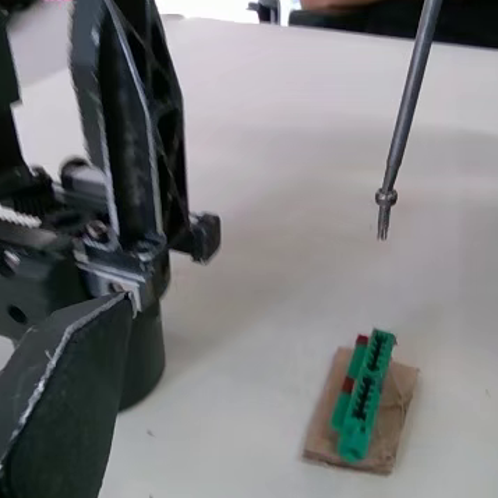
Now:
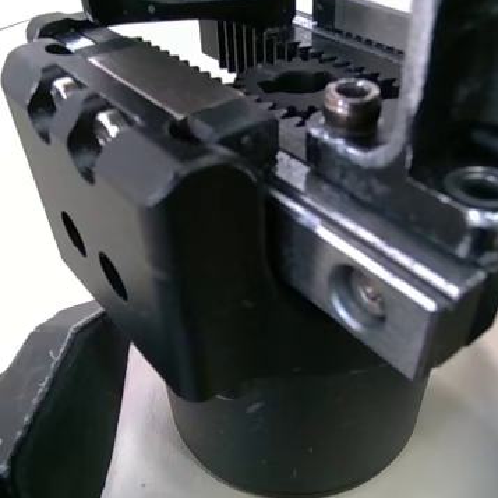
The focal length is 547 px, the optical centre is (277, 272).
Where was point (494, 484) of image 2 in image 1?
[203, 416]
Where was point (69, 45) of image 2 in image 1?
out of view
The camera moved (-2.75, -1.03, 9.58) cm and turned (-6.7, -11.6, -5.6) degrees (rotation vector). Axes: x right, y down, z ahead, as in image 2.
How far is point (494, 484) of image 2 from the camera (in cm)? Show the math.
In image 1: (203, 416)
Lens distortion: small
Without the rotation = (203, 416) rotated by (6.7, 11.6, 5.6) degrees = (304, 346)
Disparity in x = 304 - 494 = -190 px
Pixels from centre = 304 - 277 = 27 px
Depth = (focal length * move right - pixels from centre * move ahead) / disparity = (547 * (-2.75) - 27 * 9.58) / (-190) = (-1504.25 - 258.66) / (-190) = -1762.91 / (-190) = 9.3 cm
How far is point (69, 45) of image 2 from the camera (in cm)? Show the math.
In image 1: out of view, so can't triangulate
Depth by eye: about 6.4 cm
